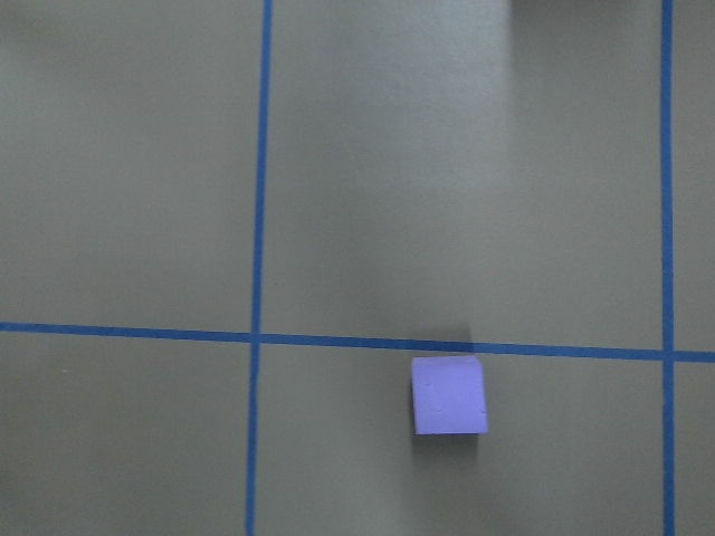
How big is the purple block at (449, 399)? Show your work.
Physical size ≈ 6.4 cm
Opposite edges: (447, 357), (451, 433)
Size in the image = √((451 − 447)² + (433 − 357)²) = 76 px
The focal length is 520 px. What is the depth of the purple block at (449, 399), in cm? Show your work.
Distance from the camera = focal length × physical size ÷ size in the image = 520 × 6.4 ÷ 76 = 43.8 cm
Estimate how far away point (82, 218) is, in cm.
56.3
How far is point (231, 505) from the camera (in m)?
0.510
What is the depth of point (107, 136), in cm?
56.3
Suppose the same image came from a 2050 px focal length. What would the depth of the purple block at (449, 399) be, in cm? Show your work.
Distance from the camera = focal length × physical size ÷ size in the image = 2050 × 6.4 ÷ 76 = 172.6 cm
